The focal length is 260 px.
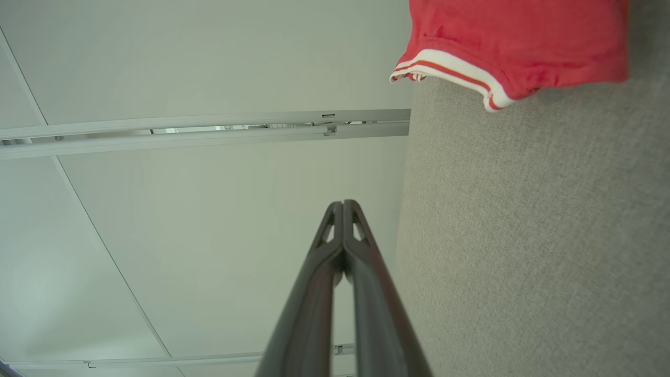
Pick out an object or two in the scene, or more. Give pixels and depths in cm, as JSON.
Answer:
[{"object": "garment", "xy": [513, 46], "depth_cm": 12.8}]

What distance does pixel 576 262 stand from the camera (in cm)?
13.7

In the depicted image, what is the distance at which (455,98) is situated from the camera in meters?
0.249

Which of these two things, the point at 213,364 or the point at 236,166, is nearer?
the point at 236,166

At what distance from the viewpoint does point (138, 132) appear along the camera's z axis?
68.0 cm

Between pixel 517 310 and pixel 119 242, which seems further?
pixel 119 242

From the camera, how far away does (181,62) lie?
24.45 inches

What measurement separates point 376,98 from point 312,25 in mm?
235

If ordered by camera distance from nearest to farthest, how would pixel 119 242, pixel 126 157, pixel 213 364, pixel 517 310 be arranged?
pixel 517 310, pixel 126 157, pixel 119 242, pixel 213 364

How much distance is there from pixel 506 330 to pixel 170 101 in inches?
31.49

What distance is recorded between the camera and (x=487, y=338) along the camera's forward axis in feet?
0.705

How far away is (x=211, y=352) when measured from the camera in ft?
3.698

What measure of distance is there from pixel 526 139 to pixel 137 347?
154.6 centimetres

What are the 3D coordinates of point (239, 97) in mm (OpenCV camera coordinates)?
(-248, -234, 669)

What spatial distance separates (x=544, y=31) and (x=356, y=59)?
587 millimetres

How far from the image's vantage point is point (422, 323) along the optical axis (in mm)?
363

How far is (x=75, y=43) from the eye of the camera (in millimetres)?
583

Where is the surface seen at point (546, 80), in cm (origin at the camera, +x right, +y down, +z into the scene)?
(9.9, -5.0, 11.8)
